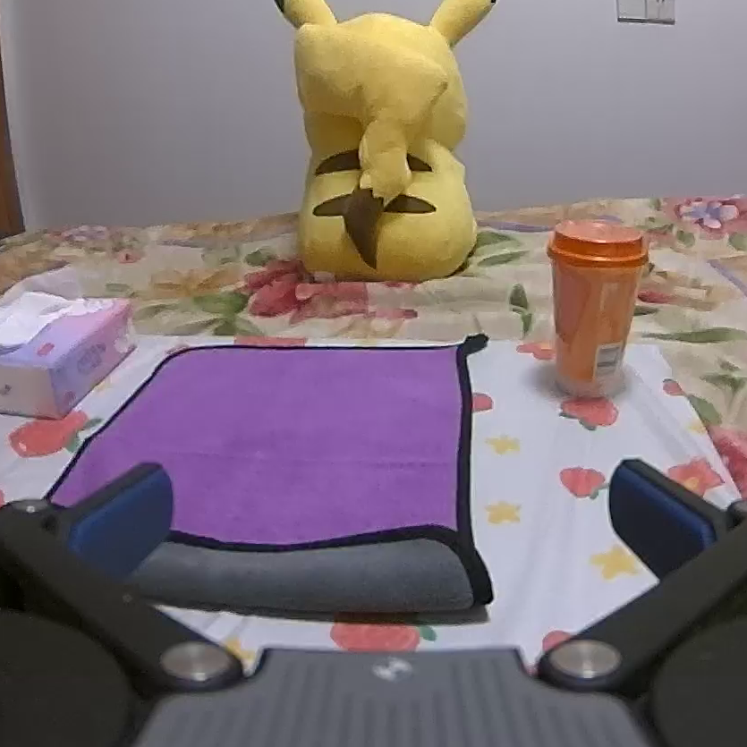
Input: Does a 10 centimetres opening suffice to grasp the orange cup across its width?
Output: yep
Input: What is the true length of the orange cup, not its size in pixels? Round it. Don't use digits.
Output: fourteen centimetres
Input: So which is further, the yellow plush toy or the tissue box?
Output: the yellow plush toy
